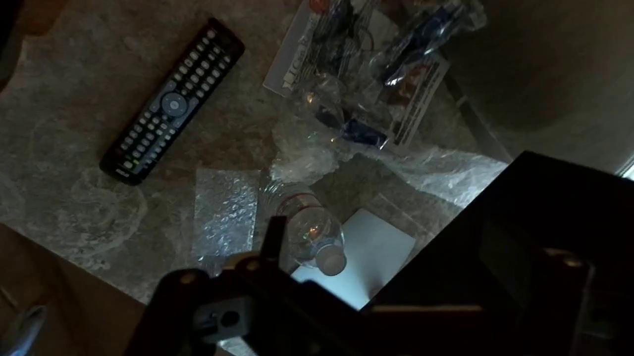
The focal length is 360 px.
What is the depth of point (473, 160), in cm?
59.6
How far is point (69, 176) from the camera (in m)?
0.418
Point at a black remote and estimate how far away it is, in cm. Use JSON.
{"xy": [214, 51], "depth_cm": 39.7}
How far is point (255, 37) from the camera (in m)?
0.433
